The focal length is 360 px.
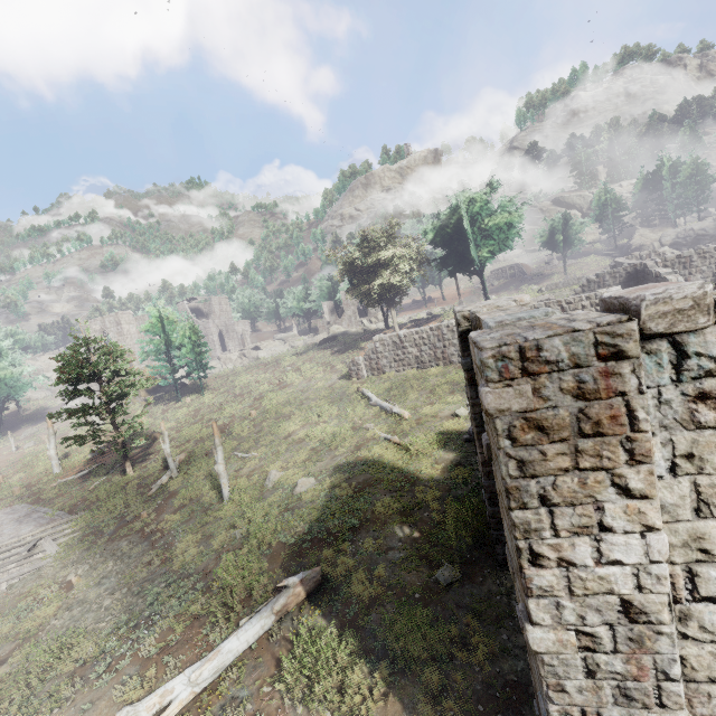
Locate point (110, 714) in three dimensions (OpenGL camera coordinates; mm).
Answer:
(-5254, -7554, -7590)

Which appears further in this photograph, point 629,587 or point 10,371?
point 10,371

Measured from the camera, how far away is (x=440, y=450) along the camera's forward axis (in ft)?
47.5

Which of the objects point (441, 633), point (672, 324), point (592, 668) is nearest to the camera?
point (672, 324)

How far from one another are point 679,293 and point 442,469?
1113 cm

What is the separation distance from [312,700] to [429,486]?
6.77 m

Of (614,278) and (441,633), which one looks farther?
(614,278)

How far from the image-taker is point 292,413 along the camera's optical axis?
2472cm

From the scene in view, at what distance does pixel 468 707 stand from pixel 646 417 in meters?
6.42

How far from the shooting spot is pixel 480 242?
107 feet

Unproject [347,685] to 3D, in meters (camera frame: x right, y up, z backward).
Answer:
(-0.20, -6.22, -6.80)

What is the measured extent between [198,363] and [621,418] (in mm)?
39376

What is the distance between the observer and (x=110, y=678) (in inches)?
325

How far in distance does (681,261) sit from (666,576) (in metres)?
30.3

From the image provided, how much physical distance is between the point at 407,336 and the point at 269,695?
20182mm

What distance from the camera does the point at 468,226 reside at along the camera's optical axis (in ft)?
101

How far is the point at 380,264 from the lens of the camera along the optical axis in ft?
108

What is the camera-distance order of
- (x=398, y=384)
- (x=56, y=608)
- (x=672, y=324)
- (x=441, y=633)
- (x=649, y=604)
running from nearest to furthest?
(x=672, y=324) → (x=649, y=604) → (x=441, y=633) → (x=56, y=608) → (x=398, y=384)

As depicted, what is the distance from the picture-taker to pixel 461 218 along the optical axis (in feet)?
108

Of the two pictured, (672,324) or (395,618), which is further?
(395,618)

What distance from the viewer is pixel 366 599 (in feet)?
28.3

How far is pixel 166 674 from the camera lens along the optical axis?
26.8 ft

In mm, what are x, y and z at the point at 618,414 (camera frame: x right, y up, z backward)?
(2320, -504, -3193)
